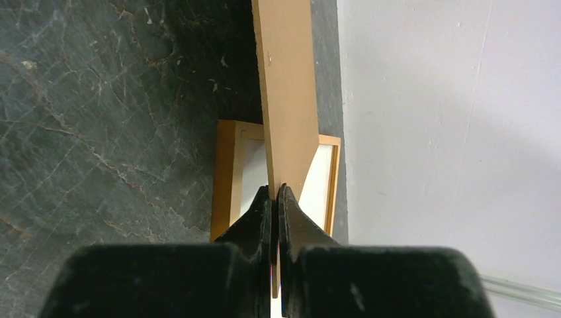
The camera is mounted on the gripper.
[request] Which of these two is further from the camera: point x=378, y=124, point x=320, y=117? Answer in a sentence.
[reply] Of point x=378, y=124 and point x=320, y=117, the one with the larger depth is point x=378, y=124.
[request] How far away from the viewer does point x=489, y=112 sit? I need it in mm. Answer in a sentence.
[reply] The distance from the camera to point x=489, y=112 is 515 mm.
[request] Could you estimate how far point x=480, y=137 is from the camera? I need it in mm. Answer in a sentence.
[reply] Measured from the camera, point x=480, y=137 is 543 mm away.
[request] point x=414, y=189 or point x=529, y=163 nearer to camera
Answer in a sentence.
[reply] Point x=414, y=189 and point x=529, y=163 differ in depth, and the closer of them is point x=529, y=163.
